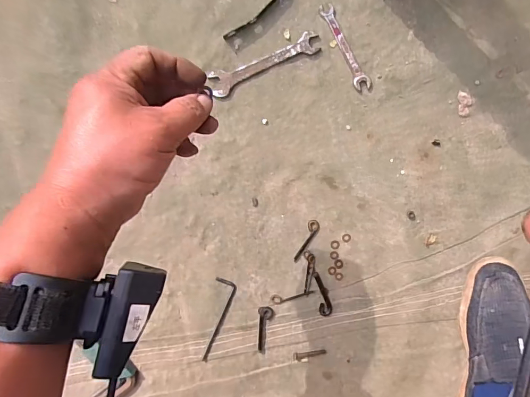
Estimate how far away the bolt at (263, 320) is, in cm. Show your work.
Edge pixels: (265, 306), (264, 352)
Actual size across the line of sight ~ 6.4 cm
Size in pixels = sqrt((265 - 264)**2 + (352 - 306)**2) = 46 px
Focal length ~ 390 px
Depth = focal length * actual size / size in pixels = 390 * 6.4 / 46 = 54.3 cm
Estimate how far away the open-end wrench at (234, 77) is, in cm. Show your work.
Edge pixels: (208, 82), (318, 37)
Actual size across the line of sight ~ 15.2 cm
Size in pixels = sqrt((318 - 208)**2 + (82 - 37)**2) = 119 px
Depth = focal length * actual size / size in pixels = 390 * 15.2 / 119 = 49.8 cm
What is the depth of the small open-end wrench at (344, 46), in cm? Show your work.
Edge pixels: (324, 5), (367, 91)
Actual size across the line of sight ~ 12.5 cm
Size in pixels = sqrt((367 - 324)**2 + (91 - 5)**2) = 96 px
Depth = focal length * actual size / size in pixels = 390 * 12.5 / 96 = 50.8 cm
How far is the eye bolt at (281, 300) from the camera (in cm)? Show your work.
Edge pixels: (270, 297), (314, 292)
Actual size across the line of sight ~ 6.0 cm
Size in pixels = sqrt((314 - 270)**2 + (297 - 292)**2) = 44 px
Depth = focal length * actual size / size in pixels = 390 * 6.0 / 44 = 53.2 cm
